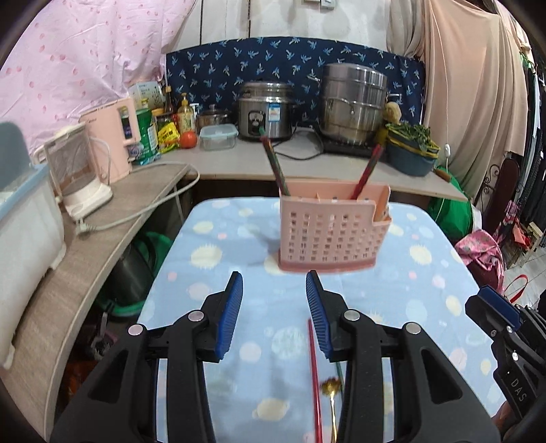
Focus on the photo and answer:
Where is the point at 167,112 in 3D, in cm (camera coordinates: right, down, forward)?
(-52.8, -53.8, 84.2)

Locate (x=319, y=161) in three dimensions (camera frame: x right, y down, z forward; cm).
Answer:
(15.5, -20.3, 68.7)

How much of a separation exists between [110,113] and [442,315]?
0.914 metres

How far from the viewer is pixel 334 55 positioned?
2.556 feet

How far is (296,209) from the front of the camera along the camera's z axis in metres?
0.286

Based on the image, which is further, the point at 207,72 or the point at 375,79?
the point at 207,72

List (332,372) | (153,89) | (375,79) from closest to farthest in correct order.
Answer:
(332,372) < (375,79) < (153,89)

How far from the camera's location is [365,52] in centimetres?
74.5

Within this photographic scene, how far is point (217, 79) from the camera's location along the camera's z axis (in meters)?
0.906

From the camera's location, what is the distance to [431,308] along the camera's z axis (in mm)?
270

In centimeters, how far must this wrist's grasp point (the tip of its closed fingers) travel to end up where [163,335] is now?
7.8

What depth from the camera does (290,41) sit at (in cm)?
75.1

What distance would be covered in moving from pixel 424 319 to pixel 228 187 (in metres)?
0.633

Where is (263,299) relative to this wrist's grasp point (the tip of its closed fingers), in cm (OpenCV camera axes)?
(-1.5, 8.8, 18.2)

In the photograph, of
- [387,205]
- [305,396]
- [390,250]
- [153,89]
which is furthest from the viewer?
[153,89]

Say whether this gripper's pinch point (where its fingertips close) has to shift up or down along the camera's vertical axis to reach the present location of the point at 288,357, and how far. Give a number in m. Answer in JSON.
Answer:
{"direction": "down", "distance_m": 0.147}

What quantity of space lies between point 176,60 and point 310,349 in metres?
1.338

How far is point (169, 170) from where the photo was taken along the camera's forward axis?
1.803 feet

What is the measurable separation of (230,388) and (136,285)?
0.445 metres

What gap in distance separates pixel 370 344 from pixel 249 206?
0.485m

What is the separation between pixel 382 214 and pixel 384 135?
1.932ft

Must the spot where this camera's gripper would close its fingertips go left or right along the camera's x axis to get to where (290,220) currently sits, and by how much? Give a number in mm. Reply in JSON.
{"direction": "right", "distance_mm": 24}

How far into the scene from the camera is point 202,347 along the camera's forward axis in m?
0.063

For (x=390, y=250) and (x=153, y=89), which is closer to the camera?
(x=390, y=250)

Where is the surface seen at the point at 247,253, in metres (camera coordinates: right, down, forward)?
(-0.050, 0.061, 0.395)

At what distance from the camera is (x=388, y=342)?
6.2cm
